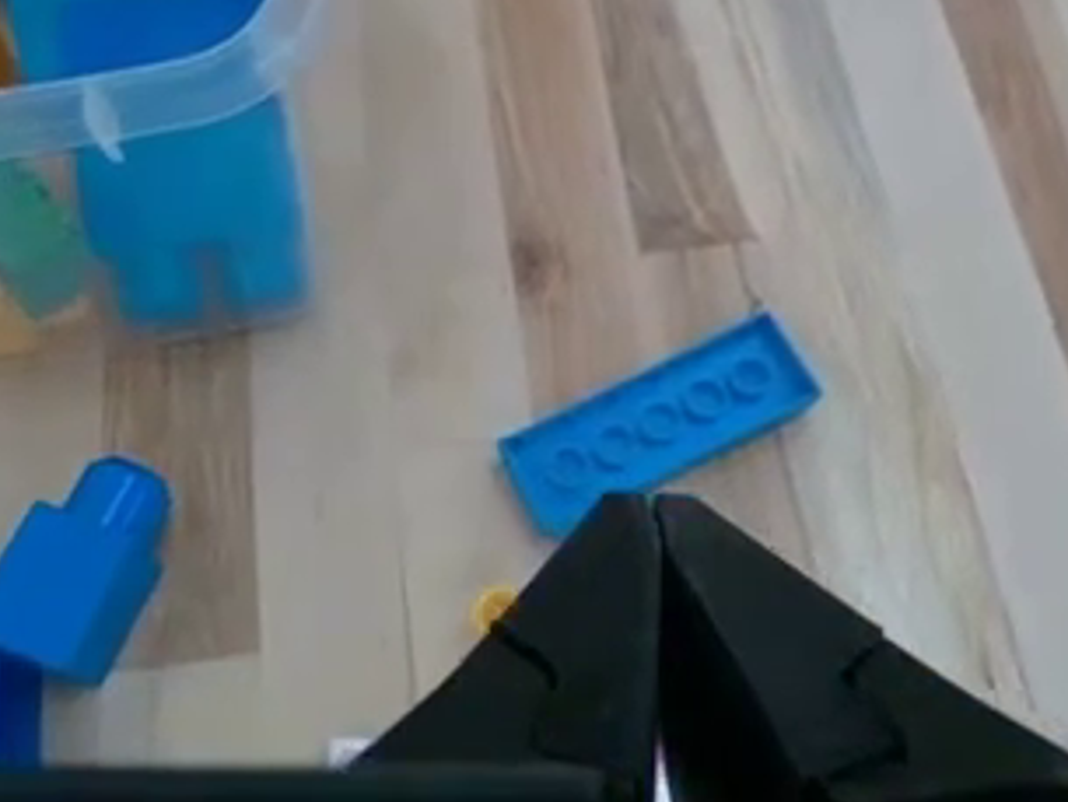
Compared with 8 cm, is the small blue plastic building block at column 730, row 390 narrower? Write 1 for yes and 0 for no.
1

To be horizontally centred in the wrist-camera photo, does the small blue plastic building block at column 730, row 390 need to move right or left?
Left

